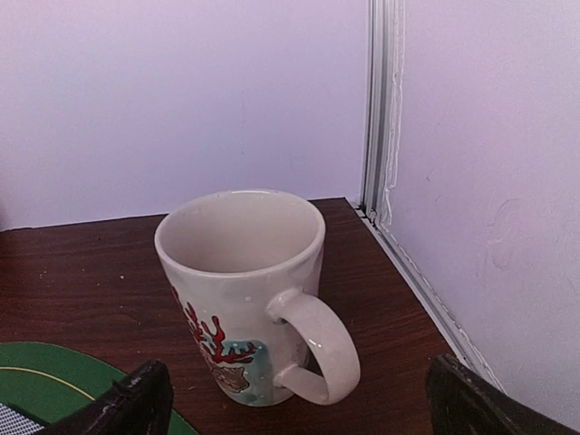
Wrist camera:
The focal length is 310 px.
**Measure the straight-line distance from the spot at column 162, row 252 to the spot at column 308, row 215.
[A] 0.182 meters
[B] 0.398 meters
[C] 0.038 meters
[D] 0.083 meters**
[D] 0.083 meters

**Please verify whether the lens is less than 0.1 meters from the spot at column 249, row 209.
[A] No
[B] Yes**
[A] No

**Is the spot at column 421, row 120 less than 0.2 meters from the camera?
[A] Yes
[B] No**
[B] No

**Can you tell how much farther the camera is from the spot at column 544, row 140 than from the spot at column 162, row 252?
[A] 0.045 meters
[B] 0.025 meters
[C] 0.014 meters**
[A] 0.045 meters

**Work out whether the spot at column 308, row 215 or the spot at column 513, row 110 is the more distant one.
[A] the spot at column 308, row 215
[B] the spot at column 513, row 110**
[B] the spot at column 513, row 110

